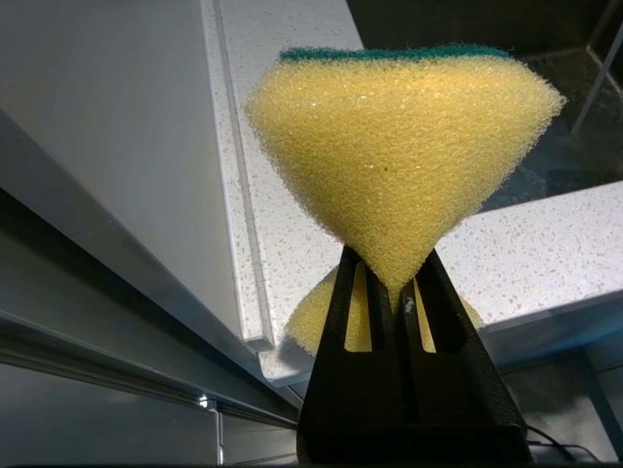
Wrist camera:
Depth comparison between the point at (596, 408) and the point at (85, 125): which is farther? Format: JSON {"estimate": "point at (596, 408)"}
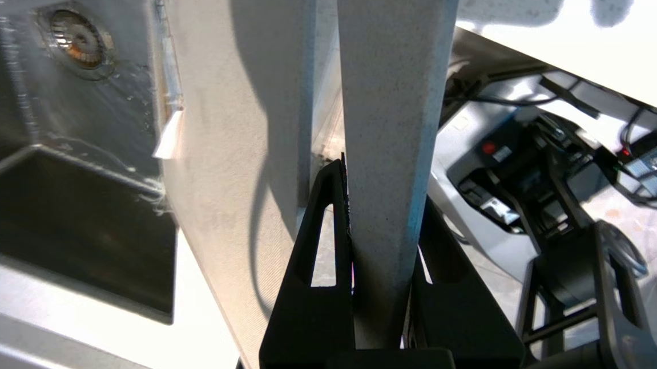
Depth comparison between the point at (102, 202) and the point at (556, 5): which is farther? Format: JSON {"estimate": "point at (102, 202)"}
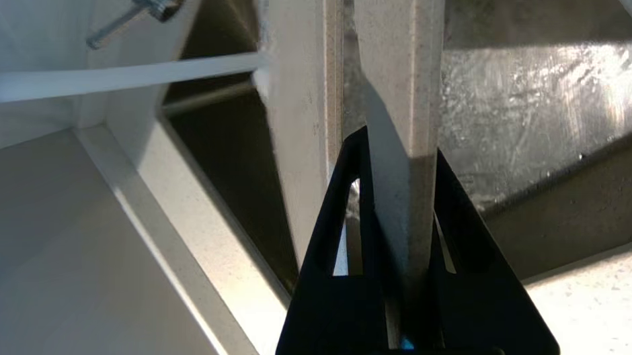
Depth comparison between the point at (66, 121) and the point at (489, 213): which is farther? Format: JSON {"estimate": "point at (66, 121)"}
